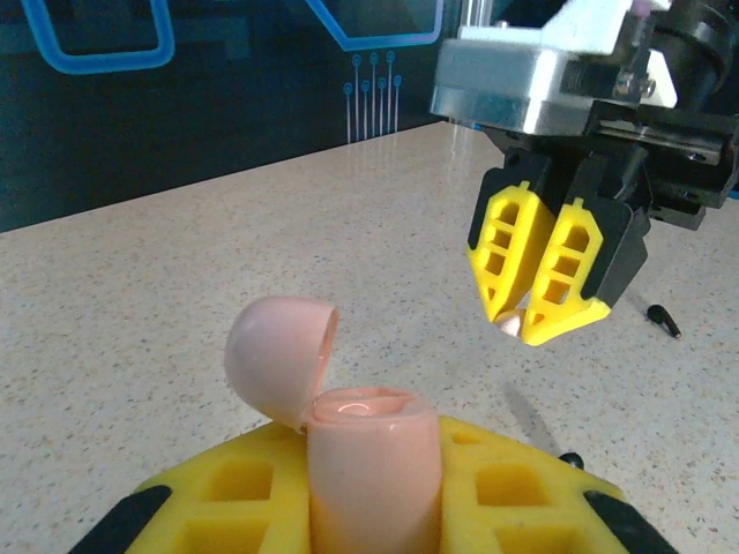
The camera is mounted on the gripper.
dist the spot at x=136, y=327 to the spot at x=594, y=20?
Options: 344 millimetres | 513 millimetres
344 millimetres
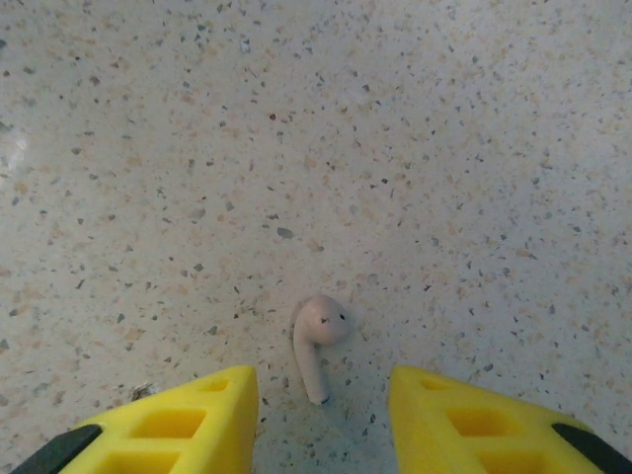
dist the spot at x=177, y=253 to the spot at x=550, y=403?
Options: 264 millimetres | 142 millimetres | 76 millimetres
142 millimetres
